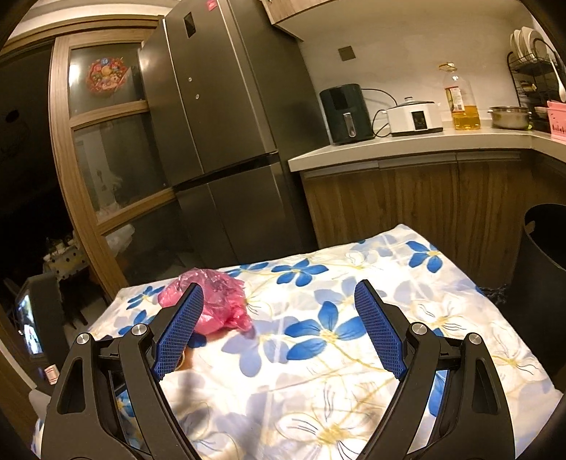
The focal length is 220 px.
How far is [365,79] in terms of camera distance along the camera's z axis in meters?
0.97

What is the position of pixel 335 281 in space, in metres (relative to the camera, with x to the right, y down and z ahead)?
(0.082, 0.079, 0.331)

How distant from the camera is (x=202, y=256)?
4.109ft

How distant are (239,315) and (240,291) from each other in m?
0.06

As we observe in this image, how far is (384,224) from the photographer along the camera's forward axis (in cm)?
77.5

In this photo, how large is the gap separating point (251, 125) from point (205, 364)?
0.73m

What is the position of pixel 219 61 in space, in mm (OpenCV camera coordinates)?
(-242, -644, 639)

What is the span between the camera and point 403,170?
25.83 inches

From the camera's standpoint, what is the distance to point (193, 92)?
2.489 ft

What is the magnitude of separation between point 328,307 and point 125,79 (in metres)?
1.57

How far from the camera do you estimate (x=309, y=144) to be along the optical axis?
3.319ft

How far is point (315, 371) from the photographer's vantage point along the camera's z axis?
18.5 centimetres

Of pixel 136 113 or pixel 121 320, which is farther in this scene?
pixel 136 113

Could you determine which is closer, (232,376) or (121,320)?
(232,376)

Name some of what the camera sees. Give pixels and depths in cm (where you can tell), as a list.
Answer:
- steel fridge [227,141]: 79.4 cm
- wooden counter [408,152]: 59.7 cm
- black trash bin [546,272]
- pink bag [216,301]: 26.8 cm

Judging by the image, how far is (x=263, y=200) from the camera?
0.84 meters

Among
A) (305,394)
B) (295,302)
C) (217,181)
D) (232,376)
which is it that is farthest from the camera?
(217,181)

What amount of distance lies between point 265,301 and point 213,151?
736 mm
